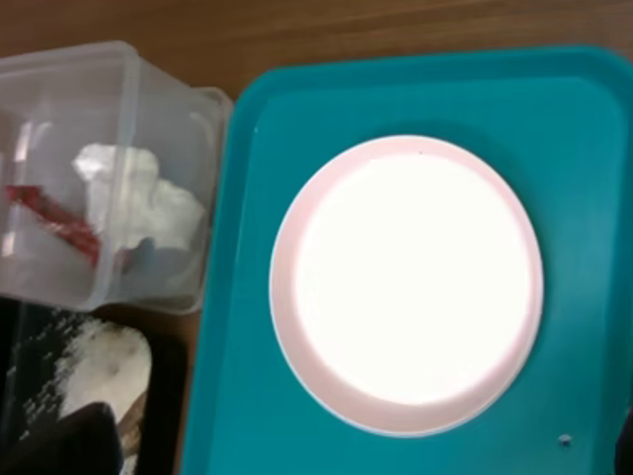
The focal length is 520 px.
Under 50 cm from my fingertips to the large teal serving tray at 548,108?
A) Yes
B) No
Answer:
A) Yes
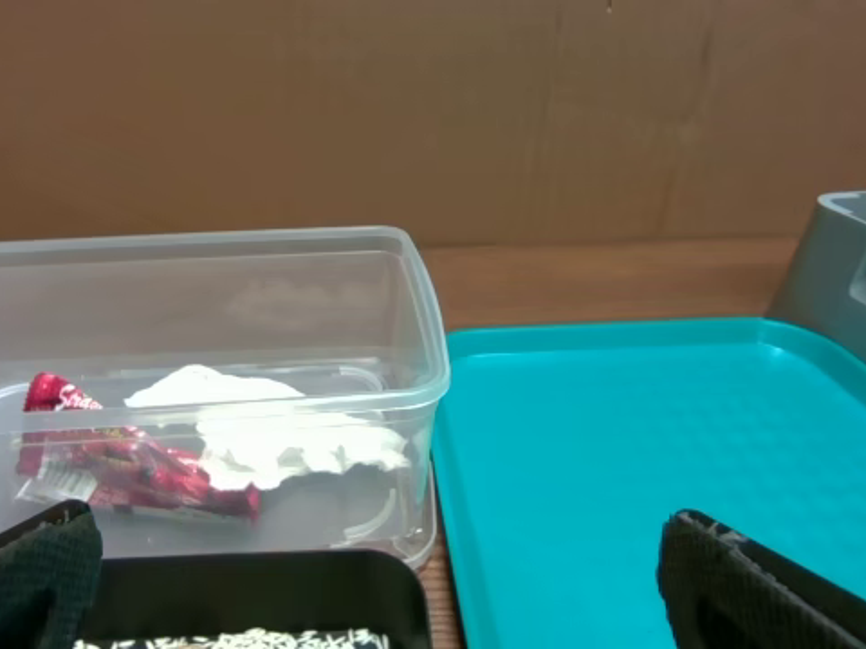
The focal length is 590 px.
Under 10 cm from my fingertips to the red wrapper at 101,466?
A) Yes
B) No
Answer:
B) No
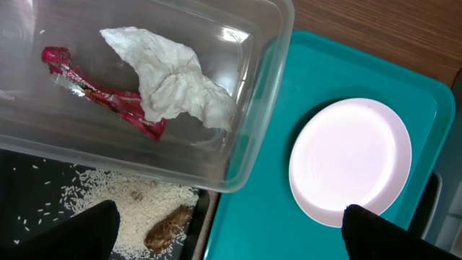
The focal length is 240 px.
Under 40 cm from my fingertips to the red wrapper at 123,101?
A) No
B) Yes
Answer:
B) Yes
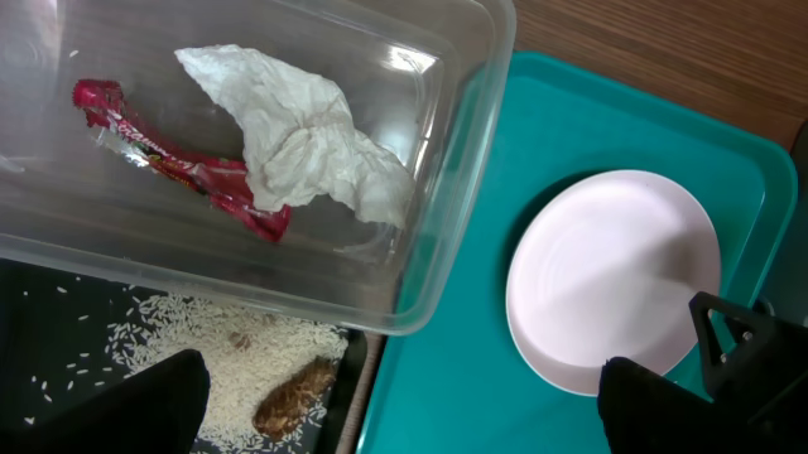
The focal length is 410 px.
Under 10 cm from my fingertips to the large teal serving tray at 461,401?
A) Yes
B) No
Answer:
B) No
